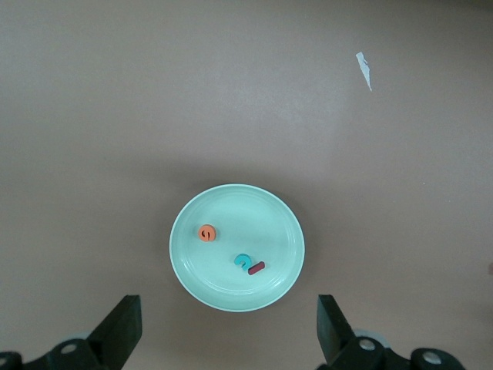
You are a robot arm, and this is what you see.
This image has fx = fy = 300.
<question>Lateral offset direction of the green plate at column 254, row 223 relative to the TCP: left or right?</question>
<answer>For the green plate at column 254, row 223, it's right.</answer>
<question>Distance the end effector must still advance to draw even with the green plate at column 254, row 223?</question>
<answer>Roughly 284 millimetres.</answer>
